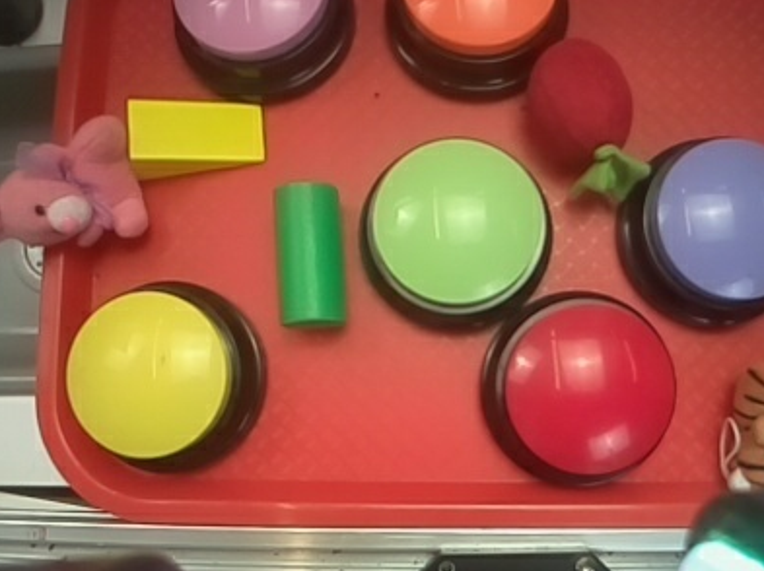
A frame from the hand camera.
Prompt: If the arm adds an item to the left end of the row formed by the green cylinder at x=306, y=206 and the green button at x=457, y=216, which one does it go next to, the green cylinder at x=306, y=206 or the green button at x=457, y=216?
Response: the green cylinder

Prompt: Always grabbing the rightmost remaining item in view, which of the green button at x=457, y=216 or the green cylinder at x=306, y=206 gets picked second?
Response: the green cylinder

